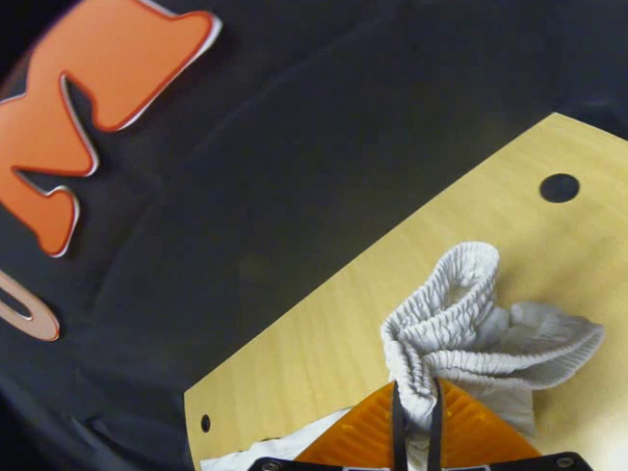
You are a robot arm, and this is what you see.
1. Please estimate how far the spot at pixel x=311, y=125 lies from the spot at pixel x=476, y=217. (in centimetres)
~27.0 centimetres
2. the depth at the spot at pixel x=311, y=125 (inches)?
~15.0 inches
